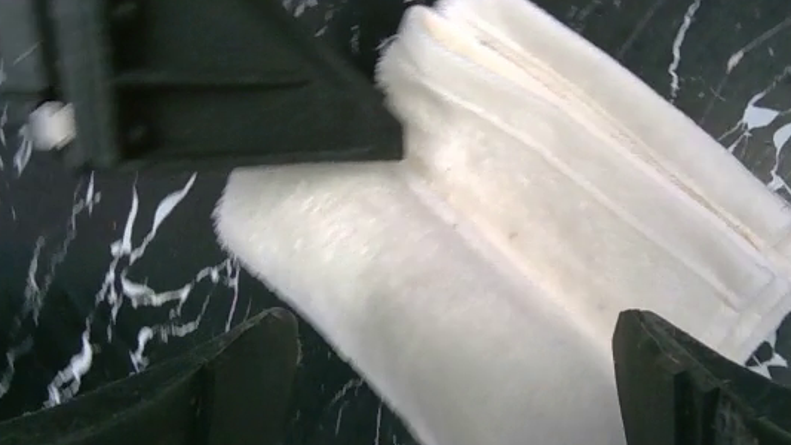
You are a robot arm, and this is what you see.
end effector lateral offset to the towel at pixel (564, 211):
right 33 millimeters
TCP advance needed to reach the towel at pixel (564, 211):
56 millimeters
